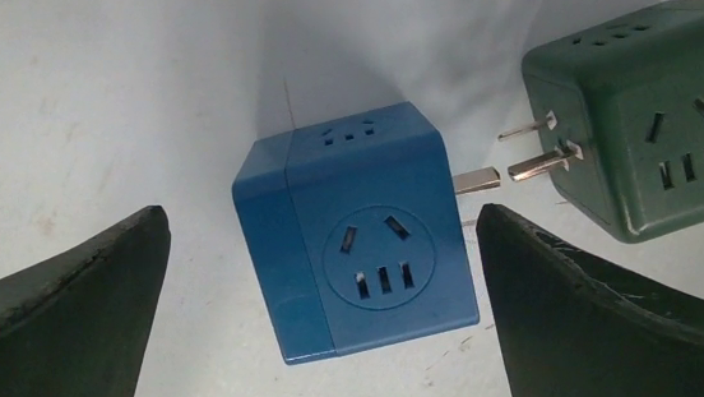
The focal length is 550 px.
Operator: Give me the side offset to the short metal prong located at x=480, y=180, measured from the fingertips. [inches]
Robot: right: 2.3 in
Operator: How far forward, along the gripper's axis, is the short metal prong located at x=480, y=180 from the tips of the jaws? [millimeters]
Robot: 42 mm
